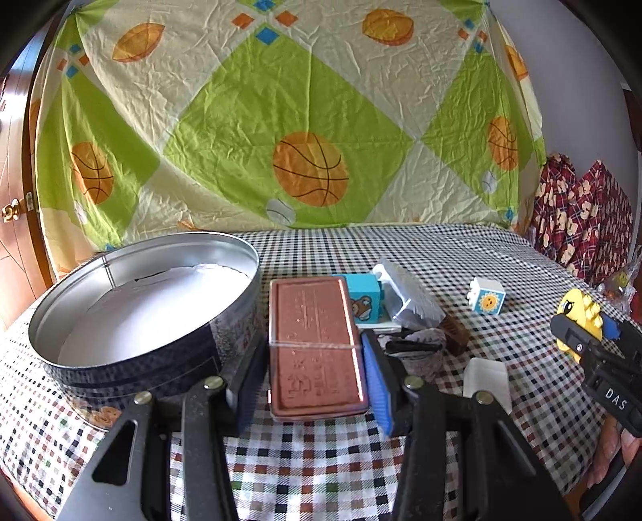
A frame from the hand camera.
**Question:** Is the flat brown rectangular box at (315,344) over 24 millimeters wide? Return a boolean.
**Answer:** True

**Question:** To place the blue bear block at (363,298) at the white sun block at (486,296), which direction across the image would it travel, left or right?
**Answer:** Right.

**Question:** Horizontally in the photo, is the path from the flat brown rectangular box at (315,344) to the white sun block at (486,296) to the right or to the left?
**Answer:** Right.

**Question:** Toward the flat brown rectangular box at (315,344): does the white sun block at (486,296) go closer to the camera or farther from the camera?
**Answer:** Closer.

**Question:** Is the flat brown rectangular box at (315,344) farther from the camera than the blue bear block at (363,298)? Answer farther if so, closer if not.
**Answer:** Closer.

